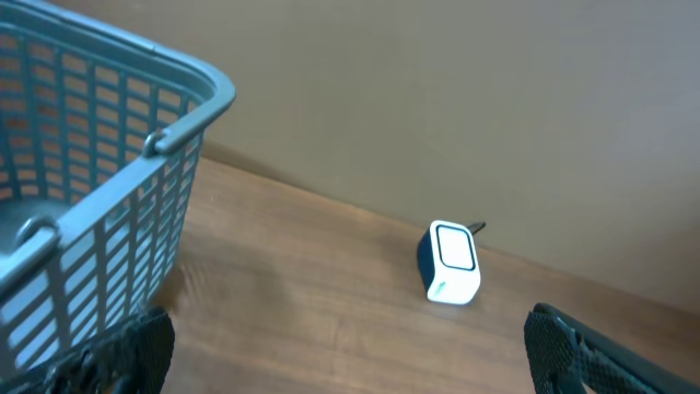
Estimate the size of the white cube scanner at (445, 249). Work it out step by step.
Actual size ≈ 14.5 cm
Endpoints: (441, 220), (454, 303)
Size in pixels = √((454 - 441)² + (303 - 220)²) = 84 px
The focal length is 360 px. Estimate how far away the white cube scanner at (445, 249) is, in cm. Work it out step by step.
Distance = focal length · actual size / size in pixels = 360 · 14.5 / 84 = 62.1 cm
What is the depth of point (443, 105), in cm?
60.7
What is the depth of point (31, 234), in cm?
15.8
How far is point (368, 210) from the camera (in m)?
0.75
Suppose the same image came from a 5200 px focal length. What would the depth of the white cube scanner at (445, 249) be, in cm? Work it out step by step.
Distance = focal length · actual size / size in pixels = 5200 · 14.5 / 84 = 897.6 cm
